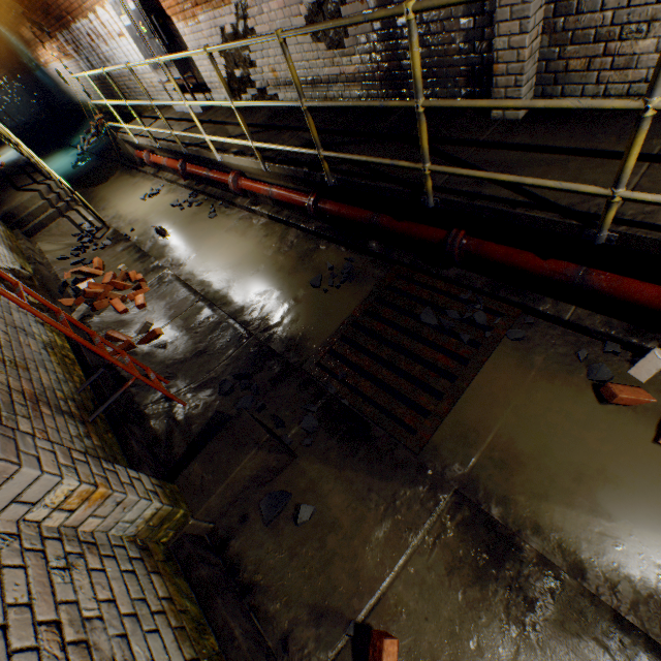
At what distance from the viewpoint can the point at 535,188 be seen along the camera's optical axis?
97.1 inches

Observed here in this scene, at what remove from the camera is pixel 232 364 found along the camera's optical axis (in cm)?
358

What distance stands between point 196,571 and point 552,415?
2.60 meters

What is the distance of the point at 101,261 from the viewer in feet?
19.2

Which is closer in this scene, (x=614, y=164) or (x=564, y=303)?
(x=614, y=164)

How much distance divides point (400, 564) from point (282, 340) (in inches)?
93.5

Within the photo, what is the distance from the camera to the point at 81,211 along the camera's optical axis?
7316 mm

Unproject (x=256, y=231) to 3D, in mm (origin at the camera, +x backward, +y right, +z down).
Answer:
(-5293, -1183, -1580)

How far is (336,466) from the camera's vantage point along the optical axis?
102 inches

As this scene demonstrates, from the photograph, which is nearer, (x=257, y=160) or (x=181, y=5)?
(x=257, y=160)

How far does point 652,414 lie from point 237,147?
18.4 feet

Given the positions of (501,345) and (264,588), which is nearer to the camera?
(264,588)

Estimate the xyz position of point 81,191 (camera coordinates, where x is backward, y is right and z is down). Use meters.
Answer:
(-9.78, -7.38, -4.11)

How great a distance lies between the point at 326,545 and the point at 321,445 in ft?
2.36

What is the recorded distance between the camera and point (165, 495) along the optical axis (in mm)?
2062

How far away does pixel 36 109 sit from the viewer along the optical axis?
55.6 feet

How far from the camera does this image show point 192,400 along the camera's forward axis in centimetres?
329

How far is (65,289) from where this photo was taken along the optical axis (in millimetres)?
5199

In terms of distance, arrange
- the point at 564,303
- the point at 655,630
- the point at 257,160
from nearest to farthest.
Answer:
the point at 655,630
the point at 564,303
the point at 257,160

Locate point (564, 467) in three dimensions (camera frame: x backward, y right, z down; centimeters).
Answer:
(-225, 159, 93)

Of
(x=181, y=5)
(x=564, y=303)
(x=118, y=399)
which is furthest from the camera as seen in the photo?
(x=181, y=5)

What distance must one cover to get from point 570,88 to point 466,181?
1191mm

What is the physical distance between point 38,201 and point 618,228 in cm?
1011
